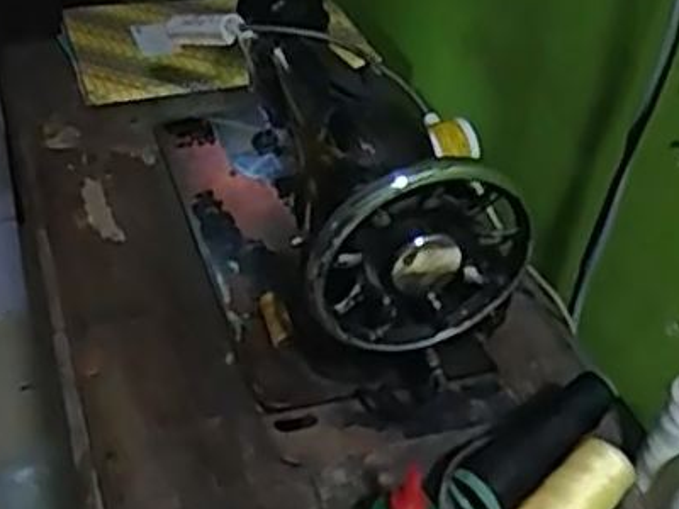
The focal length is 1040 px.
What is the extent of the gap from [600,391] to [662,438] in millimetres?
44

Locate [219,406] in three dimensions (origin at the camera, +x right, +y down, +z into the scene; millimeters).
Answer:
(-82, 103, 712)

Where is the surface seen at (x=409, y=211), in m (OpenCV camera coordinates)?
(0.040, -0.026, 0.616)

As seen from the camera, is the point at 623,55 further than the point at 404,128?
Yes

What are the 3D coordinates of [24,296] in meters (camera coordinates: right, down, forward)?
(-0.562, 0.076, 1.820)

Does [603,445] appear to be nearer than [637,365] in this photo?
Yes

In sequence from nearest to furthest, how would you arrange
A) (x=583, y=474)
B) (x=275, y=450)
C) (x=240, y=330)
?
(x=583, y=474) < (x=275, y=450) < (x=240, y=330)

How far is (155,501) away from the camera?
64.8 cm

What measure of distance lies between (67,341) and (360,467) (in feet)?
0.792

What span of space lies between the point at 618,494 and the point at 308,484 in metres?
0.186

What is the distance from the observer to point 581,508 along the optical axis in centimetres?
62.3

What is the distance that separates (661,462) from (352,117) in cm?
27.8

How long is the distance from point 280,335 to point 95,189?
0.804 ft

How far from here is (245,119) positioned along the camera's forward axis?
3.151 ft

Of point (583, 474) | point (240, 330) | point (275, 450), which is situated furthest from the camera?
point (240, 330)

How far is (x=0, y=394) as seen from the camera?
1.658 metres

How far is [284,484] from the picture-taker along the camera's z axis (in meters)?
0.677

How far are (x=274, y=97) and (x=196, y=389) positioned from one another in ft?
0.919

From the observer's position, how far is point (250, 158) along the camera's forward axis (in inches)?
36.91

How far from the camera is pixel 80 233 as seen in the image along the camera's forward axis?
0.837 meters

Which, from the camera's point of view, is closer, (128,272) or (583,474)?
(583,474)

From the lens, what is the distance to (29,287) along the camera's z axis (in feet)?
5.891

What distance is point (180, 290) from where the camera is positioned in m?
0.803
